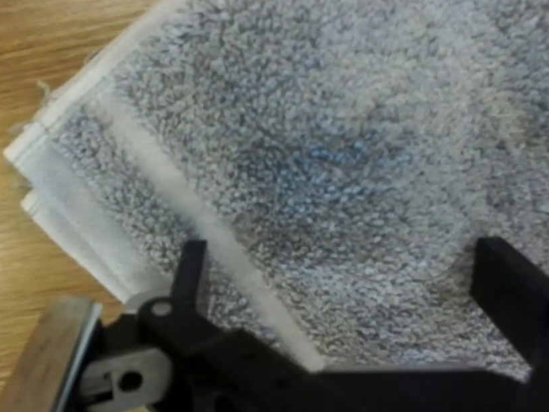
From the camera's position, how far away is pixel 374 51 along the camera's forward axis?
0.489ft

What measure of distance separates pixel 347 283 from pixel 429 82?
0.069 meters

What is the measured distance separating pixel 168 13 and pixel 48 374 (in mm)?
101

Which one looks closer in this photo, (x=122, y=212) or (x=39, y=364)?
(x=39, y=364)

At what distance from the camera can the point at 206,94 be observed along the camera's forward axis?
0.147 metres

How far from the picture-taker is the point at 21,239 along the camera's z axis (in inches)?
6.38

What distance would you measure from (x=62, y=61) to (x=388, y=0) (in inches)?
3.92

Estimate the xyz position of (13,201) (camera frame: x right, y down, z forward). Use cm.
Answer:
(-8.5, -0.1, 15.8)

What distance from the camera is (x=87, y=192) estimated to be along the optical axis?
14.9cm

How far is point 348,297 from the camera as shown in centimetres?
16.4

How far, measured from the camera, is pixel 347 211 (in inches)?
6.26

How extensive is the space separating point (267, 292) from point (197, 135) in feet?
0.183

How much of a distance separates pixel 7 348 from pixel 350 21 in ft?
0.528

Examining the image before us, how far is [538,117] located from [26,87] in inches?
6.26

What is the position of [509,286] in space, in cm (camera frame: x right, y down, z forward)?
(6.4, 2.2, 13.5)

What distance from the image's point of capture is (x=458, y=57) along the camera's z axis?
0.152 m

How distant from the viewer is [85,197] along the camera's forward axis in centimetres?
15.0

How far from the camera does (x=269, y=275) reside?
0.161 meters

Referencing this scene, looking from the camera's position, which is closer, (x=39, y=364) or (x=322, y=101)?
(x=39, y=364)

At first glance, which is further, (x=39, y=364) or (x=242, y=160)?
(x=242, y=160)

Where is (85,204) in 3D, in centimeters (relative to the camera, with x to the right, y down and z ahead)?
(-5.8, -0.1, 15.0)
